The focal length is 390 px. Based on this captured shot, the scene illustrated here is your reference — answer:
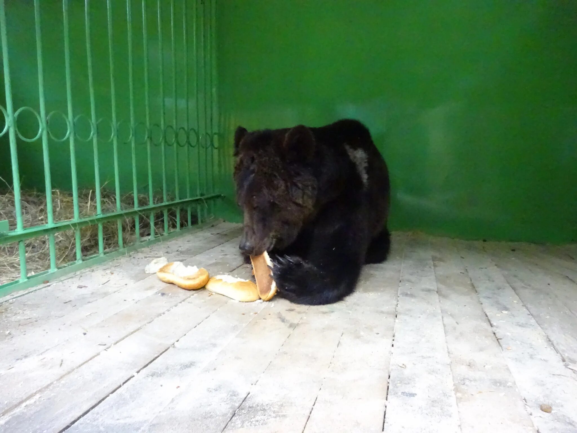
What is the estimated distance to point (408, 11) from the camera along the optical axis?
321 cm

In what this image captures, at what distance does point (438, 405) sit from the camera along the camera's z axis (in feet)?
3.55

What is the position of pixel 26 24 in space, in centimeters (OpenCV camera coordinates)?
(-254, -187, 374)

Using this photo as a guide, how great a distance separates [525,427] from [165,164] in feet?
10.1

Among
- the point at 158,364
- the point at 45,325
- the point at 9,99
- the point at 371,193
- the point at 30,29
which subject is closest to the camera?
the point at 158,364

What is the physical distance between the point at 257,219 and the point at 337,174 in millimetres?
532

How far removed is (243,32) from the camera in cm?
356

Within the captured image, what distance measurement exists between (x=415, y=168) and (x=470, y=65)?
0.92 m

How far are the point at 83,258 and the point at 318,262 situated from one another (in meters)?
1.41

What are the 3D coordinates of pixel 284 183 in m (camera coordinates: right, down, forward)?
(-0.02, -0.16, 1.91)

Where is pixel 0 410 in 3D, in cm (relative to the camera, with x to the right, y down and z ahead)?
(-76, 51, 102)

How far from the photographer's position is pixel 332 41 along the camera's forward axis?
134 inches

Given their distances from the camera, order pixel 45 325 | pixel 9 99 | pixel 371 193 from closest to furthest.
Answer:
pixel 45 325, pixel 9 99, pixel 371 193

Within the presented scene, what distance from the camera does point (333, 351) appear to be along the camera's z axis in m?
1.39

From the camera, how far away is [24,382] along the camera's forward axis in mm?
1145

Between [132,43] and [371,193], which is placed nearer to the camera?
[371,193]

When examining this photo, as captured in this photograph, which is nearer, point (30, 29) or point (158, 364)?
point (158, 364)

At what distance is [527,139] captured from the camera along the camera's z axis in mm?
3111

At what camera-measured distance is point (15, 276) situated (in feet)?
6.89

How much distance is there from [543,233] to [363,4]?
2435 millimetres

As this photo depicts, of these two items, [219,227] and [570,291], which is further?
[219,227]

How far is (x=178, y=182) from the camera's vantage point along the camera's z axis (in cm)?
343

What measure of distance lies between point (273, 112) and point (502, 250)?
2.26 metres
